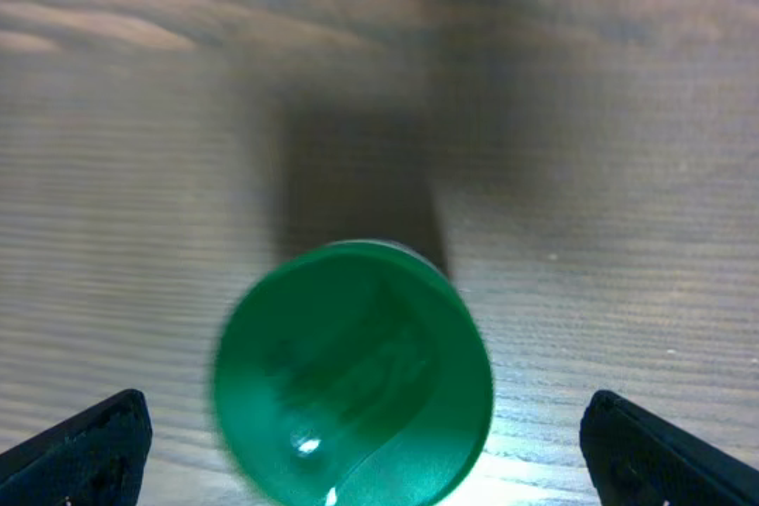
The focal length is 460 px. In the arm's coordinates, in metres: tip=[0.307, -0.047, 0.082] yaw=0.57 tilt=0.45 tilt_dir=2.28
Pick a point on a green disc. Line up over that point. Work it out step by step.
Green disc: pixel (352, 375)
Spot straight below the gripper: (358, 408)
Offset right in the picture ≈ -0.002 m
Offset up in the picture ≈ 0.007 m
Picture right, in the arm's axes = (cos(yaw), sin(yaw)) = (cos(0.57), sin(0.57)) = (0.842, 0.540)
Picture up, in the arm's axes = (-sin(yaw), cos(yaw)) = (-0.540, 0.842)
Move = offset right × picture right + offset up × picture up = -0.002 × (0.842, 0.540) + 0.007 × (-0.540, 0.842) = (-0.005, 0.005) m
Target = tip + move = (0.307, -0.047) + (-0.005, 0.005) = (0.302, -0.042) m
Distance to move = √((-0.005)² + 0.005²) = 0.007 m
Lined up before the move (within 0.02 m)? 0.007 < 0.02, so yes
